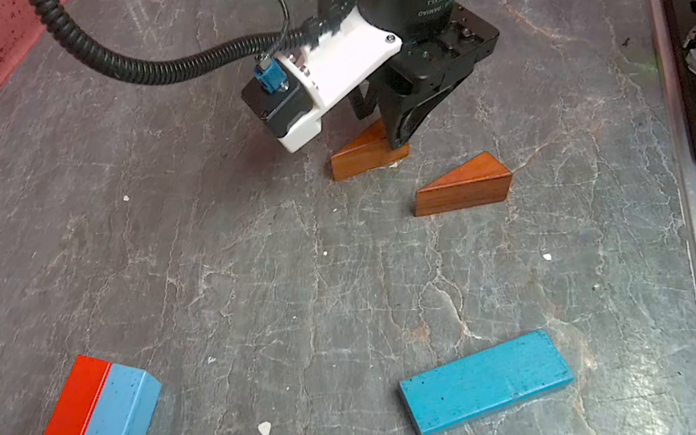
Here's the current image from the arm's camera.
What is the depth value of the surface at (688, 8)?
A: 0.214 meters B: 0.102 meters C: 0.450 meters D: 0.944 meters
C

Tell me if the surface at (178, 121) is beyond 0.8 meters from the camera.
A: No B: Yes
A

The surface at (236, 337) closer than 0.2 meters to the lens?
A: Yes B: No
B

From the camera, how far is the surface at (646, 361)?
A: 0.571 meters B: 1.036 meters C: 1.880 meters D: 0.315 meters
D

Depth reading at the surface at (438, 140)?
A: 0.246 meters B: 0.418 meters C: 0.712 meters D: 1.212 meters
B

